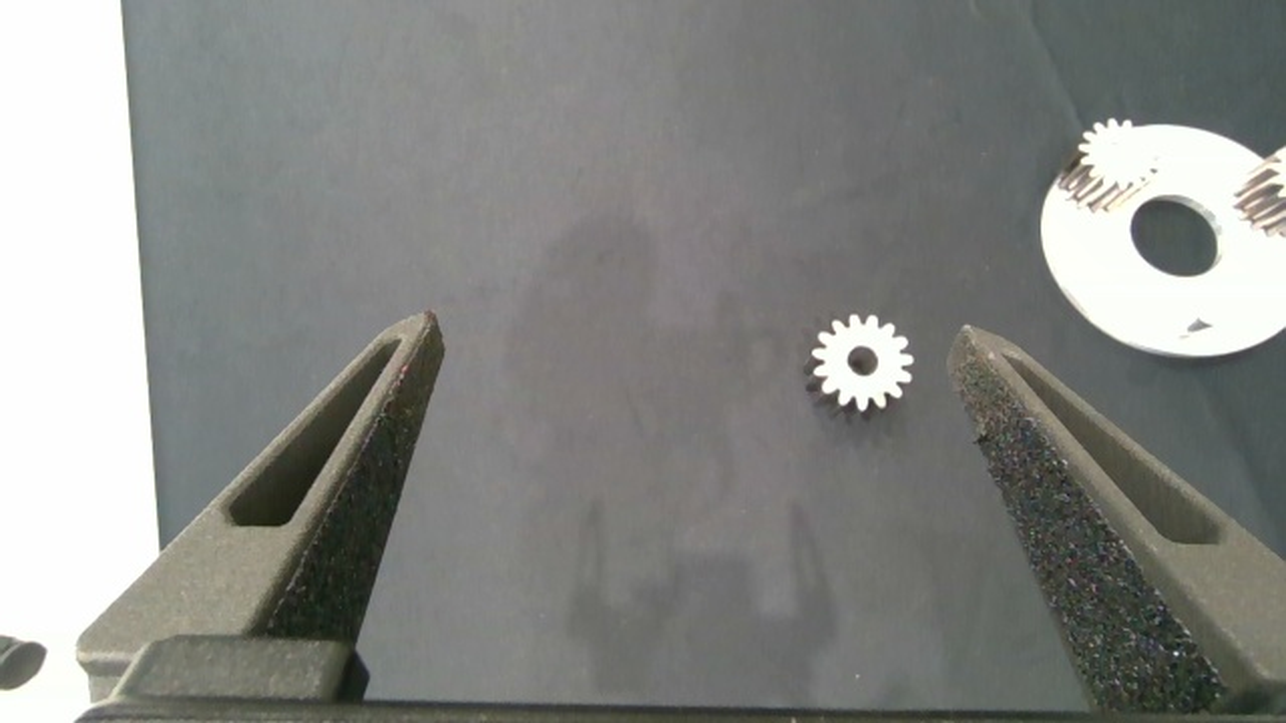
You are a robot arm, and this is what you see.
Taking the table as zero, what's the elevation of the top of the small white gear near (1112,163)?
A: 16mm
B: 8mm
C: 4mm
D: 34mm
D
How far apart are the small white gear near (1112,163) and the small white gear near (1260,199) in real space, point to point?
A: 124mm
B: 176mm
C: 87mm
C
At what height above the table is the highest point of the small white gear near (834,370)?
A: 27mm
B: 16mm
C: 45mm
A
